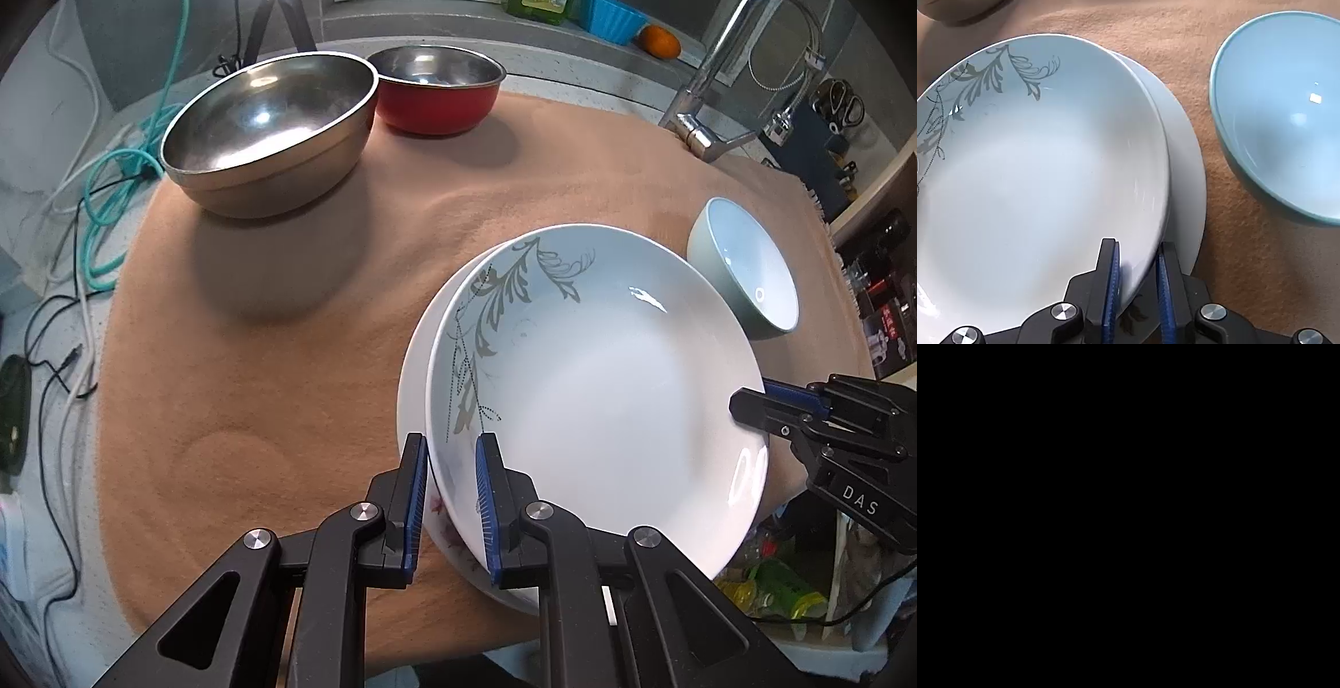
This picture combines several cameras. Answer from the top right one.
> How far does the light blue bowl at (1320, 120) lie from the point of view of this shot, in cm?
15
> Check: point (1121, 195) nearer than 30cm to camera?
Yes
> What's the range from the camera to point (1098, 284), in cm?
9
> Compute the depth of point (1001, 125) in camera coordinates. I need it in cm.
18
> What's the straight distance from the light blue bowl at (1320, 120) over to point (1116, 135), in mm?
113
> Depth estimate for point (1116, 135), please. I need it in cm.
15
